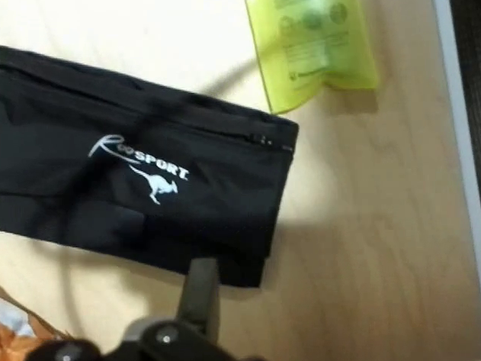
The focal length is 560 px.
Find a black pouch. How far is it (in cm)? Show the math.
Location: (133, 169)
Edges: (108, 252), (149, 82)
Apparent span = √((149 - 108)² + (252 - 82)²) = 175 px
Real span ≈ 10.0 cm
Depth = focal length · real span / apparent span = 560 · 10.0 / 175 = 32.0 cm
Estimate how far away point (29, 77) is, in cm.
29.5
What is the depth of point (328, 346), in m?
0.352
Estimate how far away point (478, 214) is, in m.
0.333
